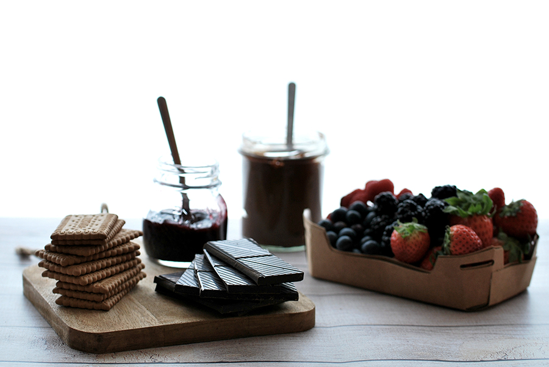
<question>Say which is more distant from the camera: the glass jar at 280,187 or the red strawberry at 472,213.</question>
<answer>the glass jar</answer>
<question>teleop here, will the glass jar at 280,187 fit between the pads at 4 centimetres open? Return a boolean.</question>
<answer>false</answer>
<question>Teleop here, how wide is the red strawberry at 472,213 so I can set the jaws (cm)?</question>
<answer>3.6 centimetres</answer>
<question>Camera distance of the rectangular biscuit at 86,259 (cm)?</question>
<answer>52.6 centimetres</answer>
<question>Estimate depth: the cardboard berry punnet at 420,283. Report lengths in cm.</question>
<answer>57.6 centimetres</answer>
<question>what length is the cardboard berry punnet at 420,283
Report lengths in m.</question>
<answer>0.167 metres</answer>
